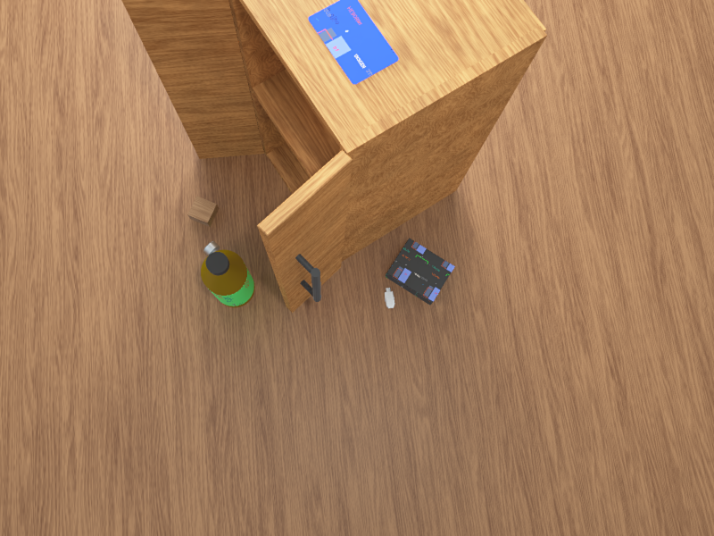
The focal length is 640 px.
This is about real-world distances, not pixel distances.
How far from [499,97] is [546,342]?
459 millimetres

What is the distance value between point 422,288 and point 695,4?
767mm

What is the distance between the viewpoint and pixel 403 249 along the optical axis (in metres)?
1.034

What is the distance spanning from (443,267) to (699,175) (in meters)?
0.496

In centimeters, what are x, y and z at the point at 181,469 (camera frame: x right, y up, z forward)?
(-26.6, -30.5, 96.8)

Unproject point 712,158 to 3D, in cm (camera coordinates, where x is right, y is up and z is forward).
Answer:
(62.8, 19.3, 112.7)

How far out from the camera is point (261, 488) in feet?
3.175

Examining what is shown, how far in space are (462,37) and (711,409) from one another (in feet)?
2.492

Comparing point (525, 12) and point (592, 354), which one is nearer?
point (525, 12)

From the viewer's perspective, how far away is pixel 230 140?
102.1 cm

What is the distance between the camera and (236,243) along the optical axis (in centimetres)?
105.1

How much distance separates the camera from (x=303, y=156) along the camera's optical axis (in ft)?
2.755

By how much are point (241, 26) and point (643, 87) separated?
0.777 m

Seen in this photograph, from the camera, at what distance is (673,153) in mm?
1126

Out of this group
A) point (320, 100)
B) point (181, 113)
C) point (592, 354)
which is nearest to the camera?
point (320, 100)

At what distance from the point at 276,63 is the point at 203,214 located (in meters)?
0.303

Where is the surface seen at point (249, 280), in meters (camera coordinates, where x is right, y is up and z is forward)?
(-0.161, -0.018, 0.959)

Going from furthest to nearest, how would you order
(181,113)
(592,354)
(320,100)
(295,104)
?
(592,354)
(181,113)
(295,104)
(320,100)

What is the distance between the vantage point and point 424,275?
3.365 ft

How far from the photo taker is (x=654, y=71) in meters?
1.160

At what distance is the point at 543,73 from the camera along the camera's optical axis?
45.21 inches

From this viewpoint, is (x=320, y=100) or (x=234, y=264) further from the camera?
(x=234, y=264)

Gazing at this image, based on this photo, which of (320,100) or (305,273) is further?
(305,273)
